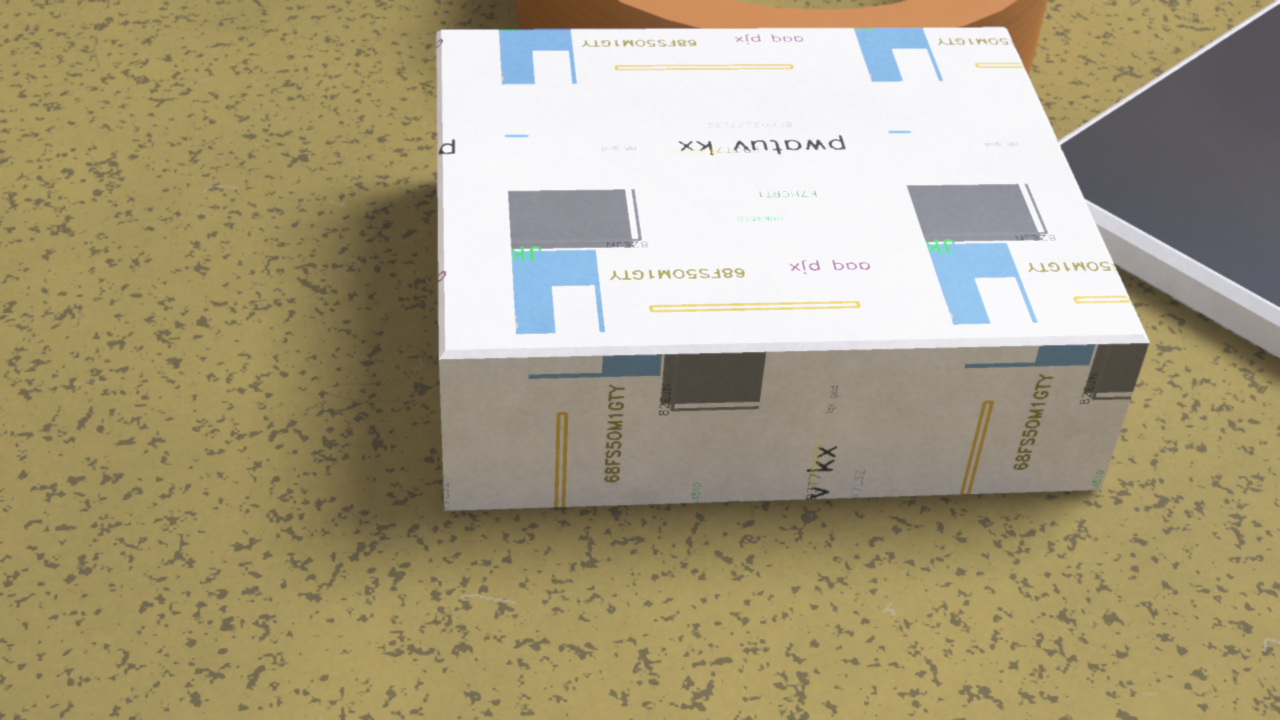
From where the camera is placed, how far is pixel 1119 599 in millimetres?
225

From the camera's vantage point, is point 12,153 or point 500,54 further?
point 12,153

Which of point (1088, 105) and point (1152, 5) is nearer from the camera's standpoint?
point (1088, 105)

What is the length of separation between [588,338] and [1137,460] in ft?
0.273

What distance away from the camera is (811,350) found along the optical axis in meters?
0.216

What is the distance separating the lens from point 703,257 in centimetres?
22.7

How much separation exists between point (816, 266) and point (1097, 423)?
0.139 feet

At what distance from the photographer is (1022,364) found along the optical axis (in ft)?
0.723

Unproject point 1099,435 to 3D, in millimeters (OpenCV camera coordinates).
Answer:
(61, 10, 231)

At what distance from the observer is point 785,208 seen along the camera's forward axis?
0.773 feet

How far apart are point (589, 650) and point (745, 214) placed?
6.2 cm

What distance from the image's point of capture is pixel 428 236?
0.273m

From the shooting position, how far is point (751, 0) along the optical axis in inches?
13.01

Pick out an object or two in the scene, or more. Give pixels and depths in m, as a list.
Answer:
- box (765,271): 0.225 m

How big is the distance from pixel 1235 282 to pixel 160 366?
15.8 cm

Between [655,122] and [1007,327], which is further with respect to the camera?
[655,122]

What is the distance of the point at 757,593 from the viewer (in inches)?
8.76

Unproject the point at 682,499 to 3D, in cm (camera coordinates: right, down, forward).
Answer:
(0.6, 1.9, 23.2)
